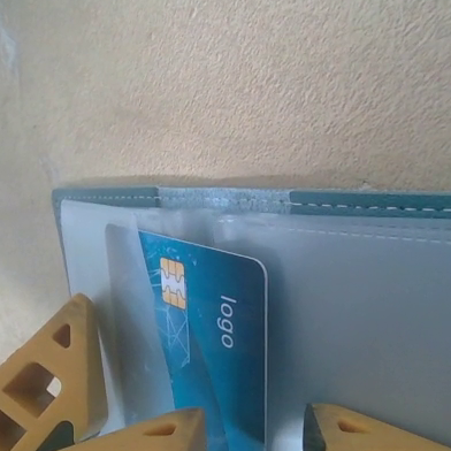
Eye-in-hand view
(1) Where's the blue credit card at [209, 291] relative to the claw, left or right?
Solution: Left.
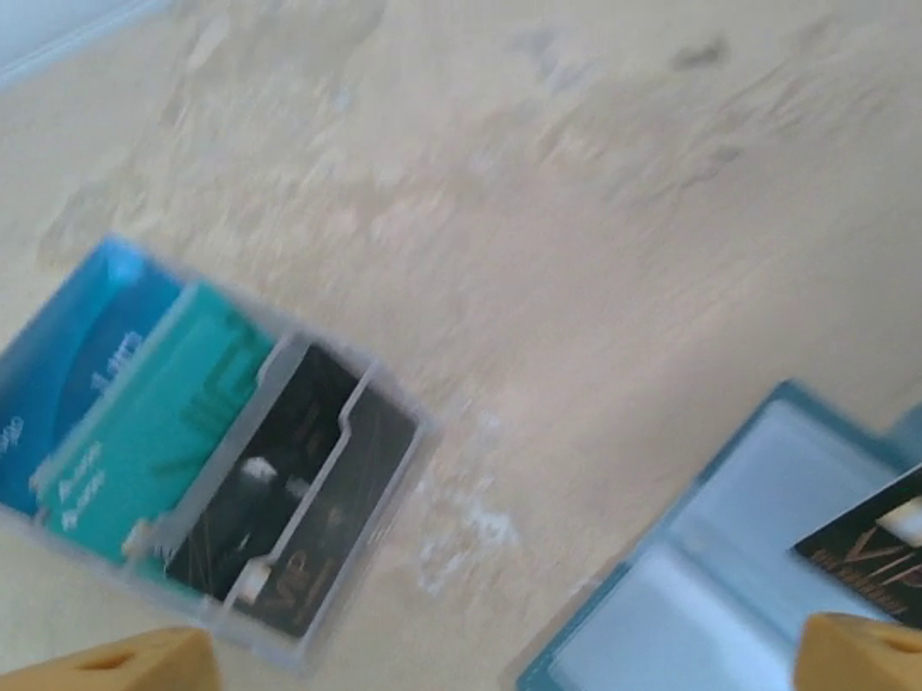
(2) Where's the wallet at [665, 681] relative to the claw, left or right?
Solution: Right.
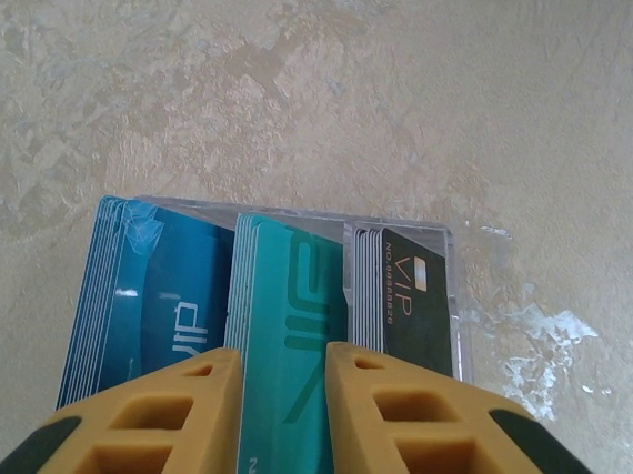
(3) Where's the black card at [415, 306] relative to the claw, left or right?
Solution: Right.
